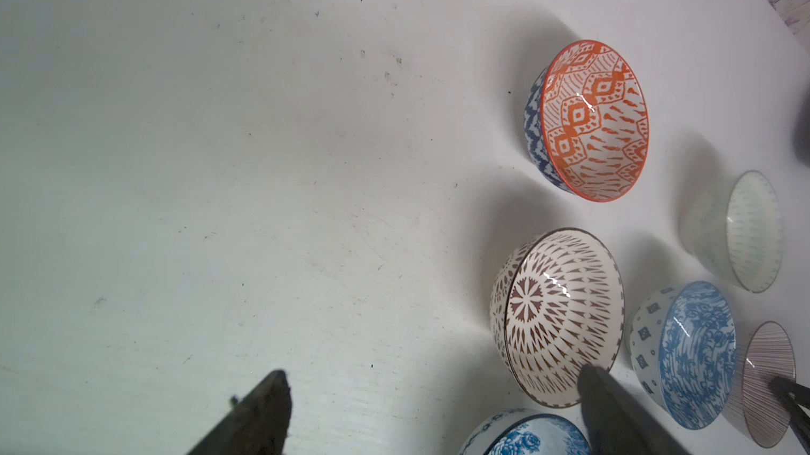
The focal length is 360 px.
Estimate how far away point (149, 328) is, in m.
0.194
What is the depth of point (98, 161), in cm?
18.8
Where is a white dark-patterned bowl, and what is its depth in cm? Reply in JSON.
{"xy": [682, 325], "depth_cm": 36.6}
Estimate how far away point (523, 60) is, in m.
0.319
